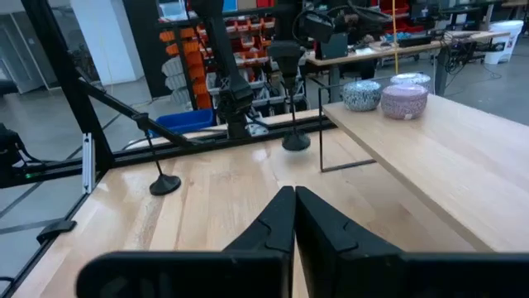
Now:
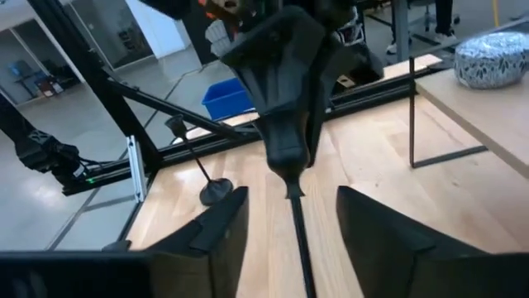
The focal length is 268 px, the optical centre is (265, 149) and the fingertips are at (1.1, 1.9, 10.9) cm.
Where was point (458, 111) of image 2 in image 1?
[345, 124]
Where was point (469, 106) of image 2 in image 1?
[350, 121]
